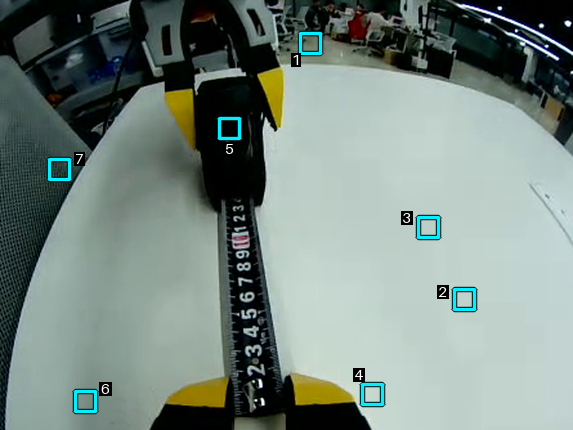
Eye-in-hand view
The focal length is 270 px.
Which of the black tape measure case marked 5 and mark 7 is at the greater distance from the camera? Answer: Mark 7.
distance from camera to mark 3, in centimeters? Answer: 19.8 centimeters.
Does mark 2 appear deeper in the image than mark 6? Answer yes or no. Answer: Yes.
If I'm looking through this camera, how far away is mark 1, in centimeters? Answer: 426.3 centimeters.
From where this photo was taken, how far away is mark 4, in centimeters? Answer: 11.2 centimeters.
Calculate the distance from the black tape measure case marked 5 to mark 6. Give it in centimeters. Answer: 19.4 centimeters.
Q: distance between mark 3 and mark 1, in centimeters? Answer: 517.6 centimeters.
